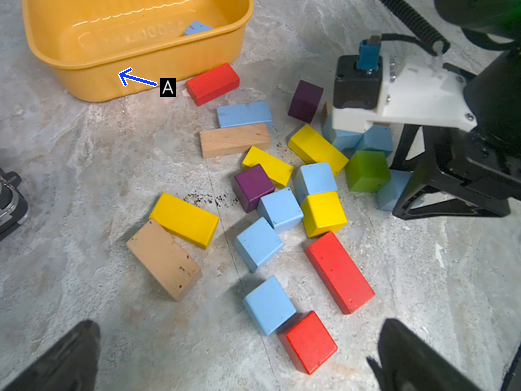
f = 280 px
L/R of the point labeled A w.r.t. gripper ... left
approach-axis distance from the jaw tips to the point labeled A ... 25 centimetres
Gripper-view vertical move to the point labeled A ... up
